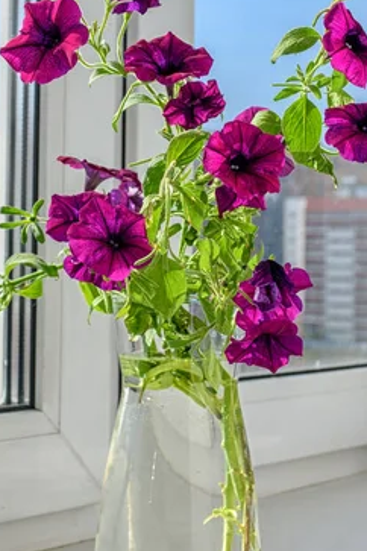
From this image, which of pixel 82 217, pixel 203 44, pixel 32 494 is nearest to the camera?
pixel 82 217

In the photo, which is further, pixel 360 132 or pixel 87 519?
pixel 87 519

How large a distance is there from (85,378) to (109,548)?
292mm

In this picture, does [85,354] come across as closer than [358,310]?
Yes

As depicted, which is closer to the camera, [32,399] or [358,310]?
[32,399]

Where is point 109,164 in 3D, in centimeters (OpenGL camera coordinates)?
(-7, 10, -113)

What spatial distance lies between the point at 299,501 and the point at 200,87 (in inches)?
25.4

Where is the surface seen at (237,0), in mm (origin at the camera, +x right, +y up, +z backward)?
(60, 305, -1342)

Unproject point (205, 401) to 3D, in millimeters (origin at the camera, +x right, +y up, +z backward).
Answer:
(15, -86, -834)

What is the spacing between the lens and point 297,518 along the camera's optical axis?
1247mm

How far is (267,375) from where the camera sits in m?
1.35

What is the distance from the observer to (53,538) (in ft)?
3.63

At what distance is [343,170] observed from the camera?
61.6 inches

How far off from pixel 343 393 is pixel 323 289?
0.51ft

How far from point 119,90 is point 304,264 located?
44 cm

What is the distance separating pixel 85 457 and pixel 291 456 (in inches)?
12.5

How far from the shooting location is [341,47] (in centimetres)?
79

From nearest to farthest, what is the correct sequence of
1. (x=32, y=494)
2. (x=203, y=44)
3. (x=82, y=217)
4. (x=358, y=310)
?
(x=82, y=217) < (x=32, y=494) < (x=203, y=44) < (x=358, y=310)

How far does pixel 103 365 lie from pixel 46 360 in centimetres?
7

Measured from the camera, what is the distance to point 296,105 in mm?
796

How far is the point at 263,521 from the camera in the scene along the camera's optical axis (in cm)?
123

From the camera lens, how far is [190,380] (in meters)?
0.83

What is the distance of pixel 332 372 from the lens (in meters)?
1.43
